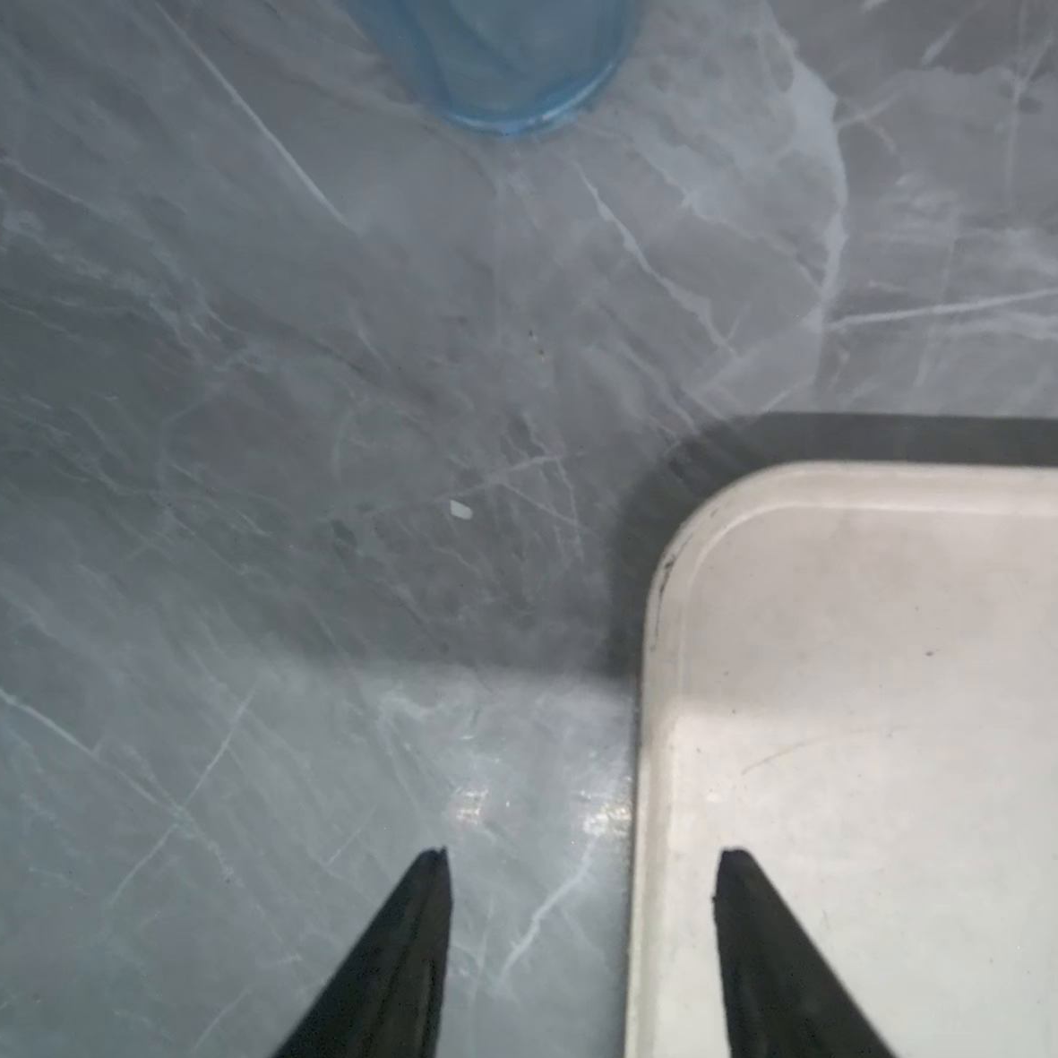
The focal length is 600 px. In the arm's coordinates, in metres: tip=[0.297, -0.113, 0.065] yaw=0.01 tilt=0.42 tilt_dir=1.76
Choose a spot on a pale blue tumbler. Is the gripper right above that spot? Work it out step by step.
Pale blue tumbler: pixel (510, 64)
Going straight down, the gripper lands at: (598, 748)
Error right in the image ≈ -0.020 m
Error up in the image ≈ 0.149 m
Image right, in the arm's axes = (cos(yaw), sin(yaw)) = (cos(0.01), sin(0.01)) = (1.000, 0.010)
Image up, in the arm's axes = (-sin(yaw), cos(yaw)) = (-0.010, 1.000)
Move = error right × image right + error up × image up = -0.020 × (1.000, 0.010) + 0.149 × (-0.010, 1.000) = (-0.021, 0.149) m
New position = tip + move = (0.297, -0.113) + (-0.021, 0.149) = (0.276, 0.036) m
Length of the move = √((-0.021)² + 0.149²) = 0.150 m
Lined up (within 0.02 m)? 0.150 ≥ 0.02, so no
